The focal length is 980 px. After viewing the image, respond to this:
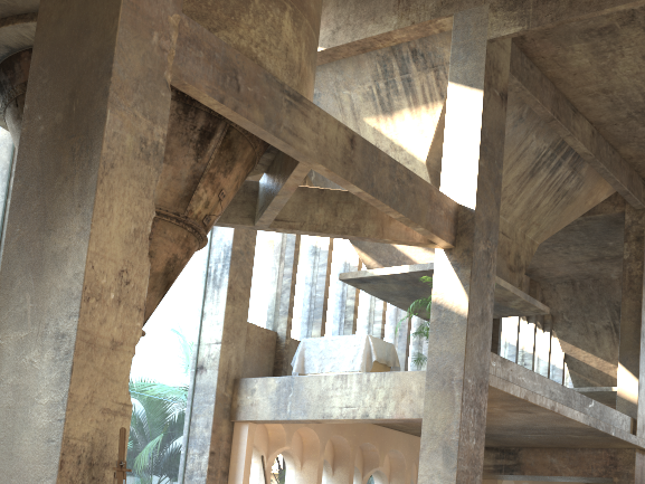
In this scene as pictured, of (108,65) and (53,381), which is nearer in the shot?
(53,381)

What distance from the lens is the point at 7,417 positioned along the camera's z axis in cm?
764

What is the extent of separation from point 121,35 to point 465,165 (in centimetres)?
707

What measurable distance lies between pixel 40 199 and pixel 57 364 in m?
1.47

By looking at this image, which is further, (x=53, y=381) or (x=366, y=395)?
(x=366, y=395)

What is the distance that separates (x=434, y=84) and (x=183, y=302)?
48307 mm

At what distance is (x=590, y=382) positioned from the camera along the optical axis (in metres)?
26.8

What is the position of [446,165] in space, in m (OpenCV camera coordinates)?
(1.80, -1.08, 14.45)

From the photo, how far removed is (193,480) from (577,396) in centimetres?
675

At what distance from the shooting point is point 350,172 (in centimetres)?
1205

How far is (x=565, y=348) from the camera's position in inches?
1049

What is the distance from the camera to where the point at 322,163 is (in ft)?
38.1

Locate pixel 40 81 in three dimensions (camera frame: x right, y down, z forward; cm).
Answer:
(-234, -131, 864)

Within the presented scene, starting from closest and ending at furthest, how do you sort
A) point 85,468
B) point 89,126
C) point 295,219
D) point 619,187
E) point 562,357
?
point 85,468 → point 89,126 → point 295,219 → point 619,187 → point 562,357

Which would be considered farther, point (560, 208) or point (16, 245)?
point (560, 208)

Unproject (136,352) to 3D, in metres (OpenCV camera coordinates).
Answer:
(-11.08, 6.62, 59.01)

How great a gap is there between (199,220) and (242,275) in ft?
16.9

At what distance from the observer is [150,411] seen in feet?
188

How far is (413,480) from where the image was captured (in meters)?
20.3

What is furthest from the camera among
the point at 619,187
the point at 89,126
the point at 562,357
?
the point at 562,357

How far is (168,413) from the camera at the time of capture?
56640 millimetres

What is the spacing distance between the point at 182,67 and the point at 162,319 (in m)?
52.2

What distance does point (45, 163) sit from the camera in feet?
27.2
